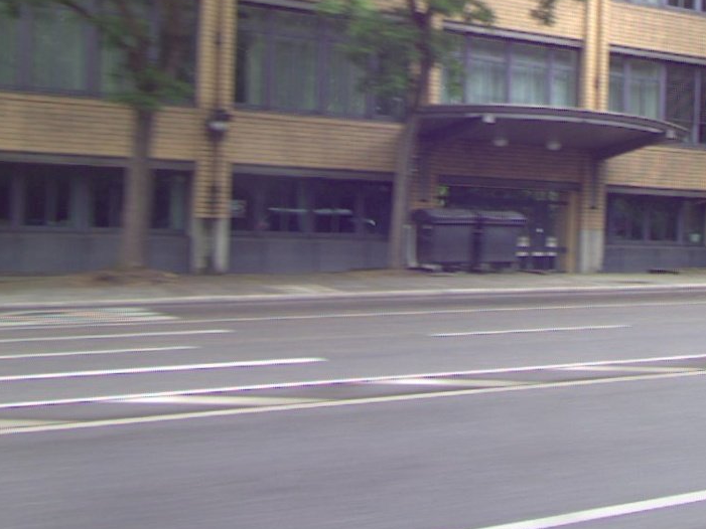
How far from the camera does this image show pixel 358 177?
91.7 ft

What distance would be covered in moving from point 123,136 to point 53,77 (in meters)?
2.07

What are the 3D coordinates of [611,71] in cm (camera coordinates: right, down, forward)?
(835, -597, 3103)

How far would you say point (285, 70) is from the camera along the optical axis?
26774 mm

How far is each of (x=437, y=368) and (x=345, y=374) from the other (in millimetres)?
836

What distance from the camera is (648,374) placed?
28.3 feet

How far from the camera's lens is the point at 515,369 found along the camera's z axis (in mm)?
8789

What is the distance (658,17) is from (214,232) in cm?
1603

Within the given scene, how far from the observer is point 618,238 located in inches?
1223

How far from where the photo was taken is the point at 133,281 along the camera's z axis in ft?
61.7

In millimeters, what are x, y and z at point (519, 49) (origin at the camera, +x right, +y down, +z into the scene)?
(5100, -6310, 29726)

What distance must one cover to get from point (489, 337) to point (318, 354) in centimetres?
233

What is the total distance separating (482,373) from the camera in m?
8.52

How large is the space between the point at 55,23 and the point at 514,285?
1273cm

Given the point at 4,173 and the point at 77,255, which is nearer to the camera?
the point at 77,255

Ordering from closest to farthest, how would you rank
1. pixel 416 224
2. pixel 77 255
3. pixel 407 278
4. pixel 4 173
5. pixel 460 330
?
pixel 460 330 → pixel 407 278 → pixel 416 224 → pixel 77 255 → pixel 4 173

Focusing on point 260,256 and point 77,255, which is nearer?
point 77,255

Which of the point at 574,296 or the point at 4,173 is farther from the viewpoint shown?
the point at 4,173

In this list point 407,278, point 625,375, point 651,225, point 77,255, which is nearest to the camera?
point 625,375

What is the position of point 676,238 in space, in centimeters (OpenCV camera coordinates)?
(1092, -82, 3248)

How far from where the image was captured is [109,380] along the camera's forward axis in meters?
8.33

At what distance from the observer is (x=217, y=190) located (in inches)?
1000

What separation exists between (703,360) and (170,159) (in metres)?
17.9
